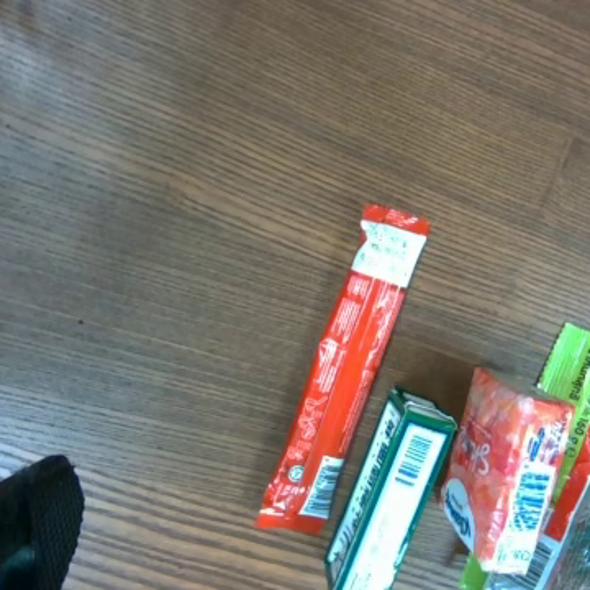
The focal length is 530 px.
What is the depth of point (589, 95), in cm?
25.4
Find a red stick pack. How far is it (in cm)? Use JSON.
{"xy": [348, 359], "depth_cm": 23.8}
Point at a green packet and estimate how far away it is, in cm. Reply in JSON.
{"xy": [408, 448], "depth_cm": 22.3}
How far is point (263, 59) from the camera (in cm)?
22.5
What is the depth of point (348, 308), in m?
0.235
